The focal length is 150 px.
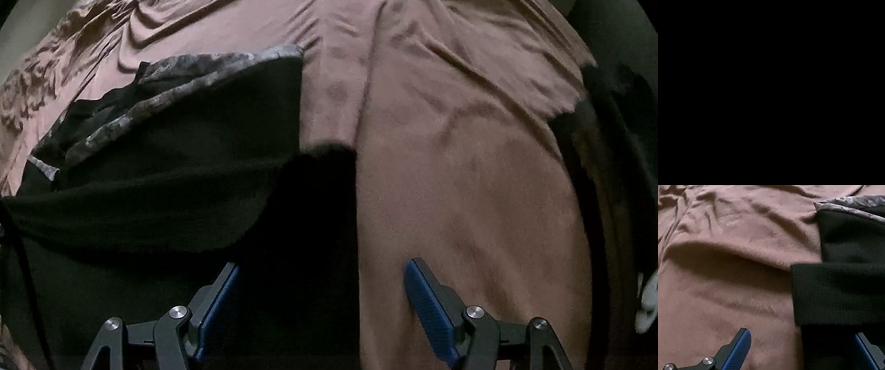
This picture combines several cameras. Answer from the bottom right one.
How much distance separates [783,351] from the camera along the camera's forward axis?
4.50 inches

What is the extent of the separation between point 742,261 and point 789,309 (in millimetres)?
68

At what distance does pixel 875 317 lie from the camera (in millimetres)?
87

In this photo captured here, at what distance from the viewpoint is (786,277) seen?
5.44 inches

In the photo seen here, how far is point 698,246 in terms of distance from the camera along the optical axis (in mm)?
168

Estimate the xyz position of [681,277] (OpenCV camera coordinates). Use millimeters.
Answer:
(-121, -3, 176)

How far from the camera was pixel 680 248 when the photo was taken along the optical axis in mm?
186

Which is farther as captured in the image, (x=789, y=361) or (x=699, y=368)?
(x=789, y=361)

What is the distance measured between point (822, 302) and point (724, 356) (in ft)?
0.230

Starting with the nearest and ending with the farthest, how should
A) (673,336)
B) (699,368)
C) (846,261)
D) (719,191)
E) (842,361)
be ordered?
1. (699,368)
2. (842,361)
3. (846,261)
4. (673,336)
5. (719,191)

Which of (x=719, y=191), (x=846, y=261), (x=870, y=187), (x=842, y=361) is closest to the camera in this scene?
(x=842, y=361)

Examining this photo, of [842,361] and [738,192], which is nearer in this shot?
[842,361]

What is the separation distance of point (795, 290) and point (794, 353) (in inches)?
2.15

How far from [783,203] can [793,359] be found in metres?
0.181

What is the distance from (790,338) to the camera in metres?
0.117

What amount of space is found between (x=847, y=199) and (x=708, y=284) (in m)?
0.192

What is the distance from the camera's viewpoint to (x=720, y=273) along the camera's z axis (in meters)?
0.157

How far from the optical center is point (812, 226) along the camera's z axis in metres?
0.155

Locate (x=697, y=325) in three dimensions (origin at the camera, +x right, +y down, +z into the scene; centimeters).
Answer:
(-8.2, 4.9, 14.3)

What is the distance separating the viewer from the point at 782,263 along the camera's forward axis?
0.447 feet

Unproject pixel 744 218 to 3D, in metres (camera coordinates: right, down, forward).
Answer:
(-0.039, -0.077, 0.189)

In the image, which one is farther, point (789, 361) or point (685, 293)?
point (685, 293)

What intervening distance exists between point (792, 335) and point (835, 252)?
0.084 meters
